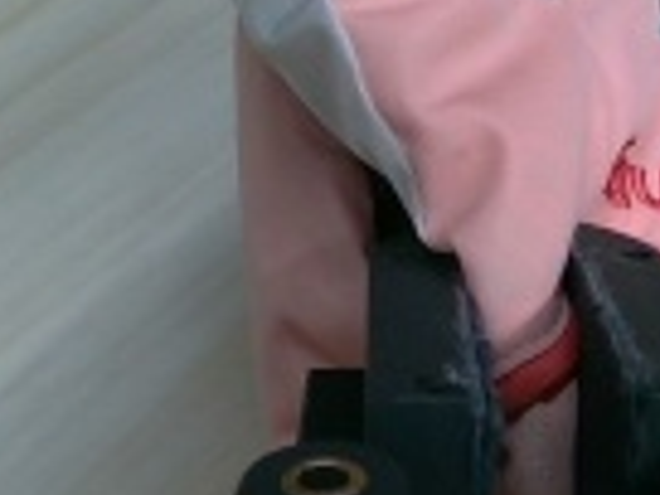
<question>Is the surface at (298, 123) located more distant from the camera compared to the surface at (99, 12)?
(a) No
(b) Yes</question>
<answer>a</answer>
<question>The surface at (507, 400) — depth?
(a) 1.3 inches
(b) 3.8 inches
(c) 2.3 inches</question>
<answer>b</answer>
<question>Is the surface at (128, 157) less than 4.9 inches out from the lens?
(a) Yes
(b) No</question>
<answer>b</answer>
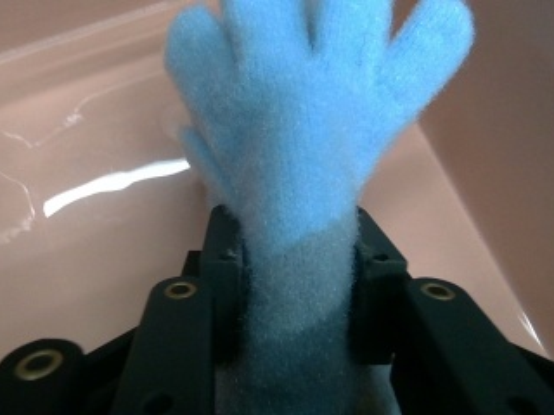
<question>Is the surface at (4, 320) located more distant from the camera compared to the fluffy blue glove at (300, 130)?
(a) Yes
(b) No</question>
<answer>a</answer>
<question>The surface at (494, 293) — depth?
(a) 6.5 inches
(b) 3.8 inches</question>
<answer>a</answer>
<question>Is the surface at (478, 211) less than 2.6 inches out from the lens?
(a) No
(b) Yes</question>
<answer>a</answer>
